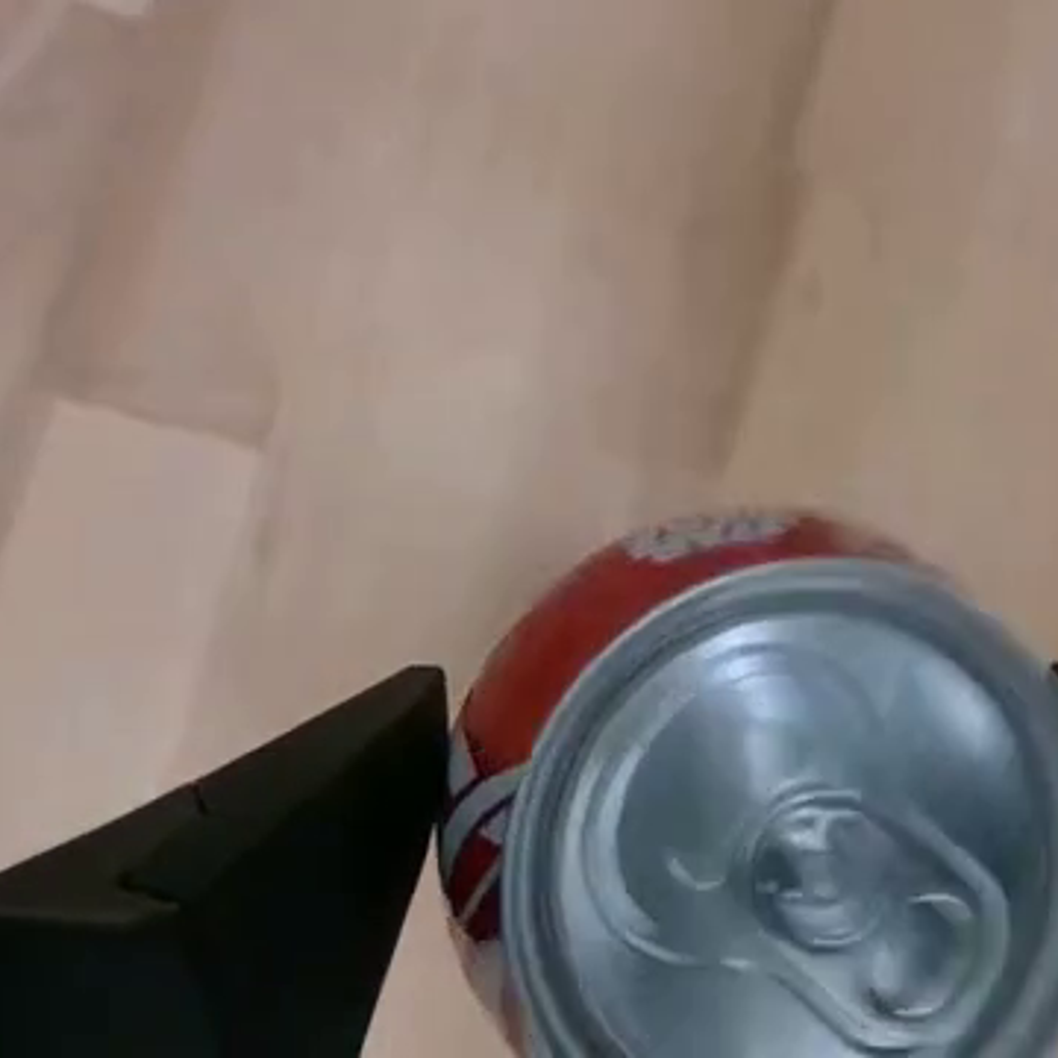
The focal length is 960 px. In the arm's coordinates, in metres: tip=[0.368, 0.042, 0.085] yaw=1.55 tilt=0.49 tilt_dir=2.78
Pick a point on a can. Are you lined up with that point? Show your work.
Can: at (774, 839)
Spot straight below the gripper: (761, 697)
Gap right in the picture ≈ -0.006 m
Gap up in the picture ≈ -0.010 m
Picture right, in the arm's axes = (cos(yaw), sin(yaw)) = (cos(1.55), sin(1.55)) = (0.021, 1.000)
Picture up, in the arm's axes = (-sin(yaw), cos(yaw)) = (-1.000, 0.021)
Move = gap right * picture right + gap up * picture up = -0.006 * (0.021, 1.000) + (-0.010) * (-1.000, 0.021) = (0.010, -0.006) m
Goal = tip + move = (0.368, 0.042) + (0.010, -0.006) = (0.378, 0.036) m
Length of the move = sqrt(0.010^2 + (-0.006)^2) = 0.012 m
Lined up (within 0.02 m)? 0.012 < 0.02, so yes
